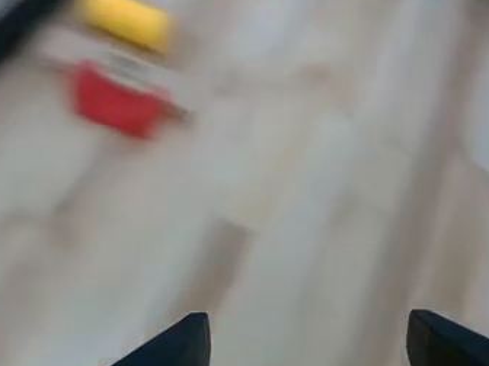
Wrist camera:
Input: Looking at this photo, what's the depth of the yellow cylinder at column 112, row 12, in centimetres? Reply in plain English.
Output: Relative to the camera, the yellow cylinder at column 112, row 12 sits at a depth of 36.3 cm.
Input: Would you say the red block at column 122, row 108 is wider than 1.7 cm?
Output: Yes.
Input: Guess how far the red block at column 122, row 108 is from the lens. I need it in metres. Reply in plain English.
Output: The depth of the red block at column 122, row 108 is 0.344 m.
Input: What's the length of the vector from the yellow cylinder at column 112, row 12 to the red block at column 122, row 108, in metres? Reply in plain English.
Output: From the yellow cylinder at column 112, row 12 to the red block at column 122, row 108 it is 0.084 m.
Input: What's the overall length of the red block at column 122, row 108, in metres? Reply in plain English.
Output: The real-world length of the red block at column 122, row 108 comes to approximately 0.062 m.
